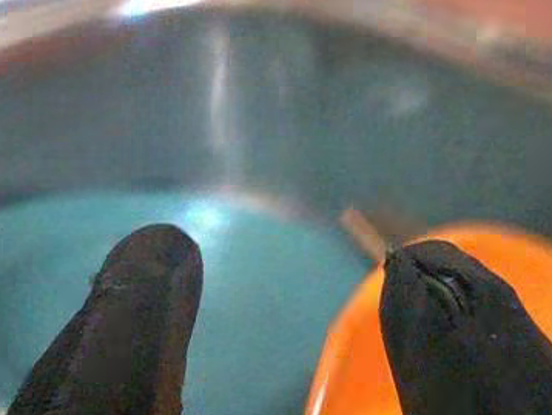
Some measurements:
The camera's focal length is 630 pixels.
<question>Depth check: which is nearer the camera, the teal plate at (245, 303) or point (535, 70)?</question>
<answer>Point (535, 70)</answer>
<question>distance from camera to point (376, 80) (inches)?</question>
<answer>12 in</answer>
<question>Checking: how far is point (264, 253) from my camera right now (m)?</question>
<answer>0.36 m</answer>
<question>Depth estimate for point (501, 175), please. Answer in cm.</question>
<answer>28 cm</answer>
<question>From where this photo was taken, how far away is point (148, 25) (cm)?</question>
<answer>33 cm</answer>
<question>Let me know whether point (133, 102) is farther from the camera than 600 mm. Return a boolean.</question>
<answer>False</answer>
